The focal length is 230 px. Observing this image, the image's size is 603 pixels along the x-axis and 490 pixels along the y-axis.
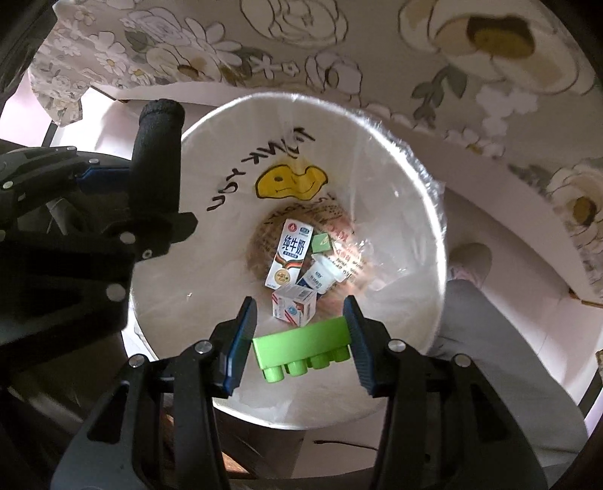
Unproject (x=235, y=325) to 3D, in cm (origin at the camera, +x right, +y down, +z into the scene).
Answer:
(-2.7, 3.3, 9.1)

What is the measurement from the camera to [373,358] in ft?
0.24

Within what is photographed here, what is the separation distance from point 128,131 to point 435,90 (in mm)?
905

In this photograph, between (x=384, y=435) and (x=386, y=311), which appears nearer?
(x=384, y=435)

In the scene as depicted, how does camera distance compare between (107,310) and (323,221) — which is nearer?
(107,310)

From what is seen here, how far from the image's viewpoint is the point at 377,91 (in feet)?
0.39

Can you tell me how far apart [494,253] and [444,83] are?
402 millimetres

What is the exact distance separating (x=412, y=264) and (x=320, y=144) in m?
0.12

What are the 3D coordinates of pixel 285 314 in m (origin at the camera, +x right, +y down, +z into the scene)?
(-0.022, 0.102, 0.343)

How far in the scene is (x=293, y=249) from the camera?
0.38 m

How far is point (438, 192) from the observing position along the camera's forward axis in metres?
0.12

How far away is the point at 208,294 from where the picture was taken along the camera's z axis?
26.8cm

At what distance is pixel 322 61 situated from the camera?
11.2cm

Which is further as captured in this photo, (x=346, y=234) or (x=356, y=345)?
(x=346, y=234)

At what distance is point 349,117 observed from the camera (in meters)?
0.13

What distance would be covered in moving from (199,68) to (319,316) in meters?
0.36

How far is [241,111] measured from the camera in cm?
15.8

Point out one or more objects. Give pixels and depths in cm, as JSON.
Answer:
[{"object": "small carton", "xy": [296, 307], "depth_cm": 32.9}, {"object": "tall milk carton", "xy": [288, 252], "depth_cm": 38.1}, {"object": "printed paper bag", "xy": [339, 225], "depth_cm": 38.6}, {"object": "white bin", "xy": [211, 117], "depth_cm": 15.3}, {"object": "yogurt cup", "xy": [320, 274], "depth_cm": 36.1}, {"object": "green toy brick", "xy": [301, 346], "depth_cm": 9.2}]
